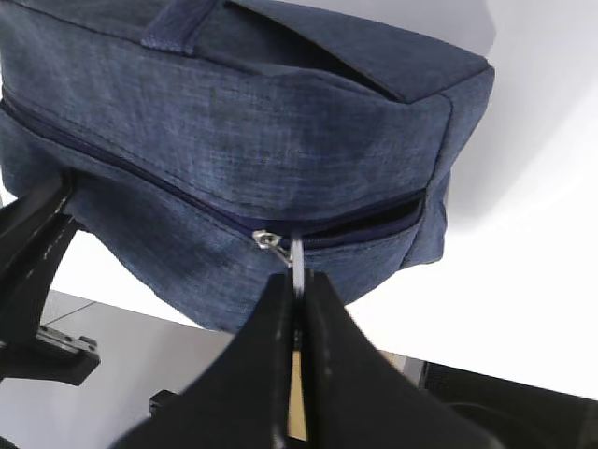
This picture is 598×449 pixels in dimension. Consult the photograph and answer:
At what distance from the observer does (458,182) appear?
0.30 metres

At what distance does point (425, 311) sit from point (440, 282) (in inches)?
1.11

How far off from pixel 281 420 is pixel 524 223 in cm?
26.9

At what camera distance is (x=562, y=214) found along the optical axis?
0.907ft

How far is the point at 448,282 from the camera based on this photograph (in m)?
0.33

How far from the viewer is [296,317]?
0.348 ft

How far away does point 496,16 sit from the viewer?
0.883 feet

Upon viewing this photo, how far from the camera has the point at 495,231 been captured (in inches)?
11.80

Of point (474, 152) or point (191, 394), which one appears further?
point (474, 152)

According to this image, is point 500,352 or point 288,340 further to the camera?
point 500,352

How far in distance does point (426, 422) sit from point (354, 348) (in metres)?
0.02

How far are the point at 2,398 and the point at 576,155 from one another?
1.10 metres

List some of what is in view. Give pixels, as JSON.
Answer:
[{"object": "metal zipper ring", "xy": [296, 255]}]

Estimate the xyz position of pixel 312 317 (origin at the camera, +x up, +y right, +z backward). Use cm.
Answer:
(-2.3, 0.2, -9.4)

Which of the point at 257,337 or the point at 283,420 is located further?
the point at 257,337

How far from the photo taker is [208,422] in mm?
61

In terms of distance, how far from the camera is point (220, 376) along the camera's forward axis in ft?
0.24

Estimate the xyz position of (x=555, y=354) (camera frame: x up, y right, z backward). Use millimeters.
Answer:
(-95, 165, -300)
